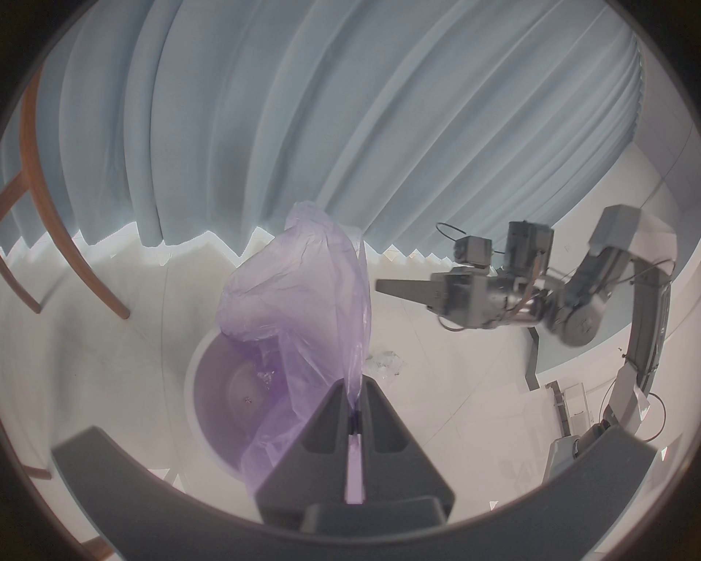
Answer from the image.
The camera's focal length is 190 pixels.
I want to know how far the spot at (209, 173) is from the camera.

32.9cm from the camera.

camera distance: the spot at (390, 237) less than the spot at (194, 189)? Return a boolean.

false

Tell me how far into the scene the spot at (480, 198) sits, measured from the camera.

It's roughly 72.2cm from the lens.

The spot at (407, 255) or the spot at (430, 427): which one is farther away from the camera?

I think the spot at (407, 255).

Based on this photo, what's the distance between the spot at (480, 198) and the spot at (194, 189)?

Roughly 104.6cm in a straight line.

What's the as-the-crow-flies distance from the spot at (390, 237) to the spot at (430, 427)?

70.6cm or so.

So how far away from us is the spot at (482, 229) in this picture?

98.7cm.

